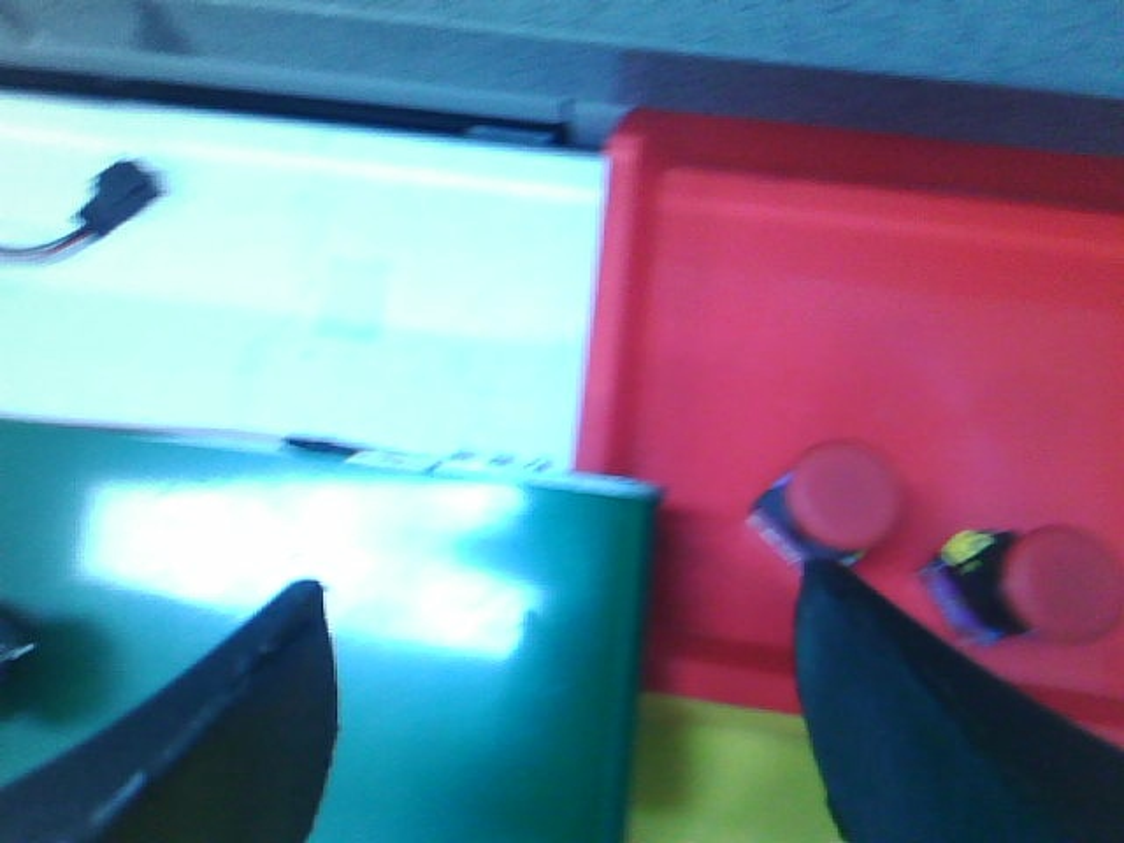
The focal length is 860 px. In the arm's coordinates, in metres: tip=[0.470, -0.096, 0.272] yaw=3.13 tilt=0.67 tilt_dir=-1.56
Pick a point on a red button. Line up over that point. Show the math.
Red button: pixel (845, 490)
Spot straight below the gripper: (586, 664)
Error right in the picture ~ 0.087 m
Error up in the picture ~ 0.053 m
Picture right, in the arm's axes = (cos(yaw), sin(yaw)) = (cos(3.13), sin(3.13)) = (-1.000, 0.012)
Picture up, in the arm's axes = (-sin(yaw), cos(yaw)) = (-0.012, -1.000)
Move = error right * picture right + error up * picture up = 0.087 * (-1.000, 0.012) + 0.053 * (-0.012, -1.000) = (-0.088, -0.052) m
Goal = tip + move = (0.470, -0.096) + (-0.088, -0.052) = (0.382, -0.148) m
Length of the move = sqrt((-0.088)**2 + (-0.052)**2) = 0.102 m
Already lined up (within 0.02 m)? 0.102 >= 0.02, so no
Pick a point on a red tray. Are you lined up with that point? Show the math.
Red tray: pixel (910, 297)
Spot straight below the gripper: (586, 664)
Error right in the picture ~ 0.147 m
Error up in the picture ~ 0.154 m
Picture right, in the arm's axes = (cos(yaw), sin(yaw)) = (cos(3.13), sin(3.13)) = (-1.000, 0.012)
Picture up, in the arm's axes = (-sin(yaw), cos(yaw)) = (-0.012, -1.000)
Move = error right * picture right + error up * picture up = 0.147 * (-1.000, 0.012) + 0.154 * (-0.012, -1.000) = (-0.149, -0.152) m
Goal = tip + move = (0.470, -0.096) + (-0.149, -0.152) = (0.321, -0.248) m
Length of the move = sqrt((-0.149)**2 + (-0.152)**2) = 0.213 m
Lined up (within 0.02 m)? 0.213 >= 0.02, so no
